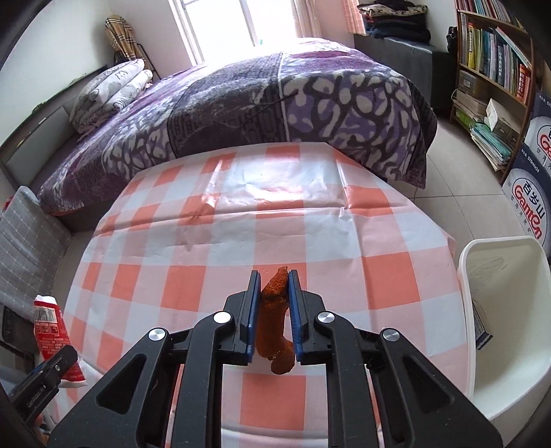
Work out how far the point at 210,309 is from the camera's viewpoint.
20.0 cm
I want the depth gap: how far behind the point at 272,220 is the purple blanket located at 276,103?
10.4 cm
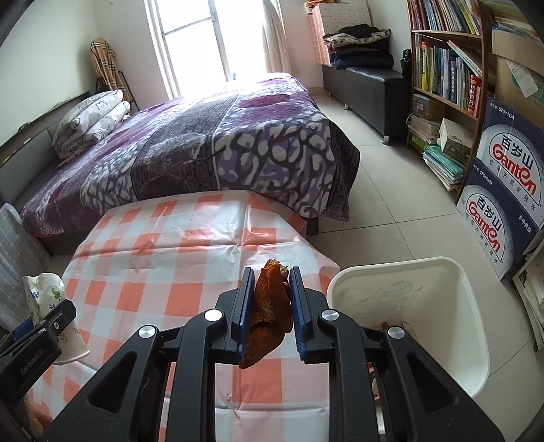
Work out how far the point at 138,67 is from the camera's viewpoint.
174.4 cm
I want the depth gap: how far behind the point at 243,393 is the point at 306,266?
11.5 cm
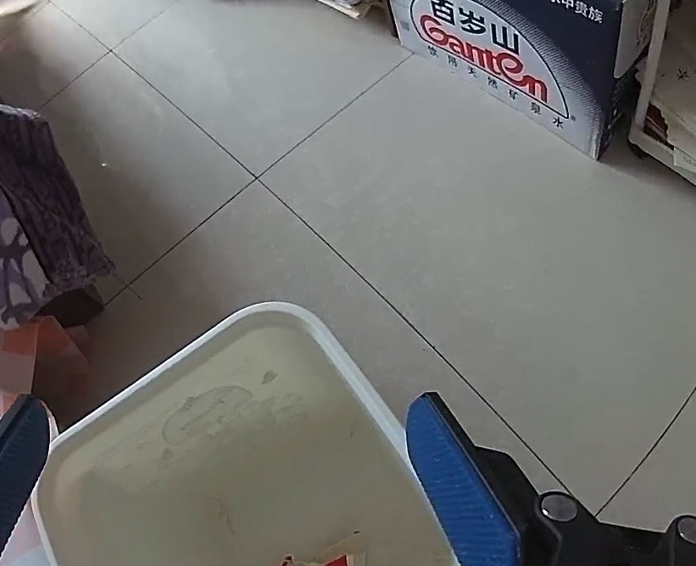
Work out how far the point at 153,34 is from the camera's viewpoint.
95.8 cm
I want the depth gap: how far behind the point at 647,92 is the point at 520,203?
10.5 cm
